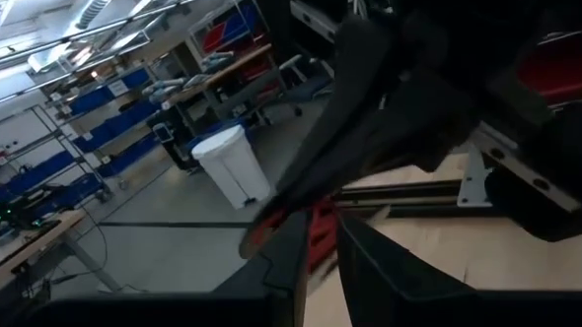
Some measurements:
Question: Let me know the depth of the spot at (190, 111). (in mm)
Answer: About 3795 mm from the camera.

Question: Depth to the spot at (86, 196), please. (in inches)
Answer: The depth is 193 in.

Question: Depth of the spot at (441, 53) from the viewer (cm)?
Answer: It's about 12 cm away.

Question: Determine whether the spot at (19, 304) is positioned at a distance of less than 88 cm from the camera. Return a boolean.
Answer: false

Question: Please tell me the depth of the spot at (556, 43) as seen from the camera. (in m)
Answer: It's about 1.33 m away.

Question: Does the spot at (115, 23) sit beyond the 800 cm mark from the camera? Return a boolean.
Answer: false

